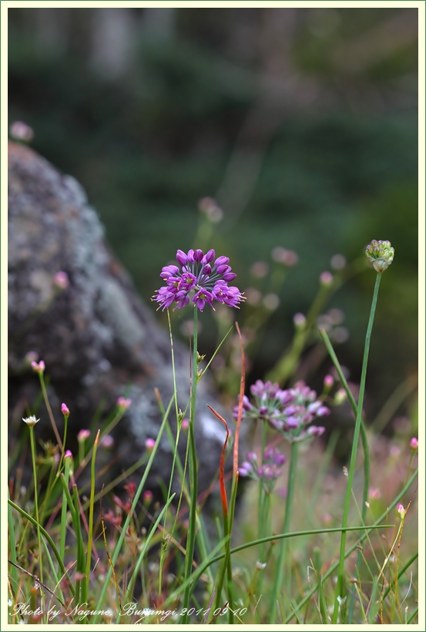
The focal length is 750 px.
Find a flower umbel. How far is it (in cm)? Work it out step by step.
Location: (198, 281)
Edges: (156, 290), (235, 277)
Span in the image = √((235 − 156)² + (290 − 277)²) = 80 px
Actual span ≈ 3.7 cm
Depth = focal length × actual span ÷ span in the image = 750 × 3.7 ÷ 80 = 34.7 cm
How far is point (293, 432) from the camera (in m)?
0.428
